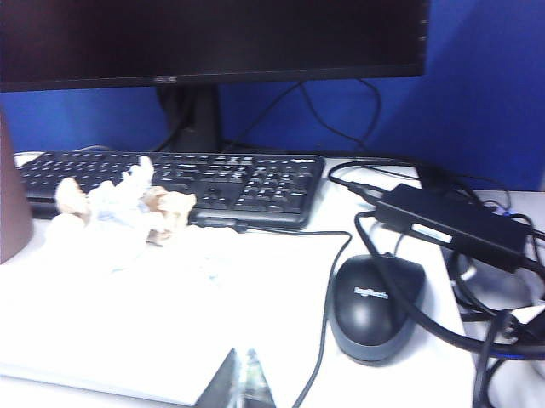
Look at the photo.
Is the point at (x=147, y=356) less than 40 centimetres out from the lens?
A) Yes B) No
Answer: A
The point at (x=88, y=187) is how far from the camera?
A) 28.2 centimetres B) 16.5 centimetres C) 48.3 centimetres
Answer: C
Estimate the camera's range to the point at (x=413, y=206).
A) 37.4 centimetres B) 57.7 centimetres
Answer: A
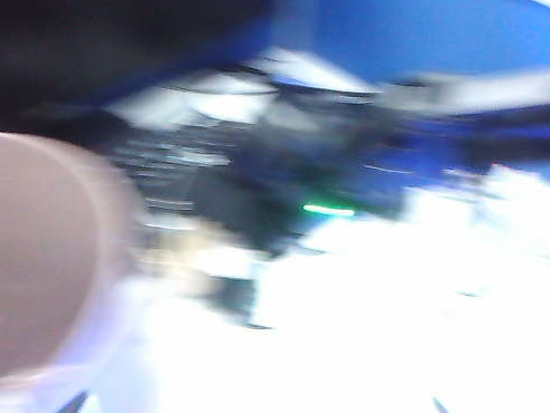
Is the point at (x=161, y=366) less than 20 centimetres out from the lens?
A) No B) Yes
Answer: A
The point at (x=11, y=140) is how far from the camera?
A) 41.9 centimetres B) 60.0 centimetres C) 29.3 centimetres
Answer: C
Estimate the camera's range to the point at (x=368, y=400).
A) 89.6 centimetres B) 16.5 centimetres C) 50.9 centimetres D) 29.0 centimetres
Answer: C
